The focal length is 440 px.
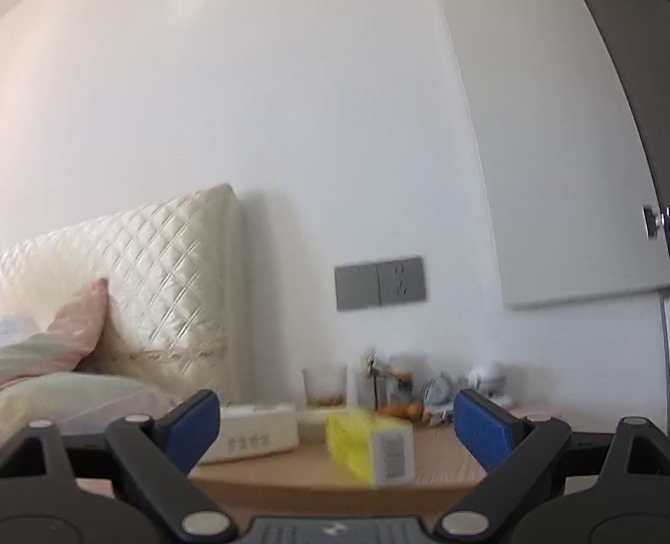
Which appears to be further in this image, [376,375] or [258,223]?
[258,223]

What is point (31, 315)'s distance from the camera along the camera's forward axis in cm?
86.7

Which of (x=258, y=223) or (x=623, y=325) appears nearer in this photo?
(x=623, y=325)

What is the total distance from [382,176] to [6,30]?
2.214 meters

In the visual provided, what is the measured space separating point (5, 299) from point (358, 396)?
0.990 m

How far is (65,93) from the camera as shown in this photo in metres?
1.241

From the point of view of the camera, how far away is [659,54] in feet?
2.283

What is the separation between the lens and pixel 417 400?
0.712m

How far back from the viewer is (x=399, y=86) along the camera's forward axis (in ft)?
2.931

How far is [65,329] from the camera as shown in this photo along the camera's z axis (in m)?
0.759

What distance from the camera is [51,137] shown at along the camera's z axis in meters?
1.221

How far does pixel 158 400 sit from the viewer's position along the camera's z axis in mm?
604

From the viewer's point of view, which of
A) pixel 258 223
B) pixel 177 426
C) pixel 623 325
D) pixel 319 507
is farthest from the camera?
pixel 258 223

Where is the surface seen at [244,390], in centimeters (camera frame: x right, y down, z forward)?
(-17.6, 22.8, 82.3)

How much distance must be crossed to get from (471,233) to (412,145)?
0.218m

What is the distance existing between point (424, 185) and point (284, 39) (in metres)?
0.530

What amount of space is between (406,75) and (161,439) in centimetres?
94.8

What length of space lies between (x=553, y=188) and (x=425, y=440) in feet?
1.724

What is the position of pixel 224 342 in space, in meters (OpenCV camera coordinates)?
(-0.206, 0.131, 0.799)

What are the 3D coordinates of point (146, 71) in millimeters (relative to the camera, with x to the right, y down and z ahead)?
(-550, -594, 1124)

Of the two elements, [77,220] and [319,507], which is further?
[77,220]

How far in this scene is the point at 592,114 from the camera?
0.739 metres

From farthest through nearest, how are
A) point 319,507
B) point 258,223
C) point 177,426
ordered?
point 258,223 → point 319,507 → point 177,426
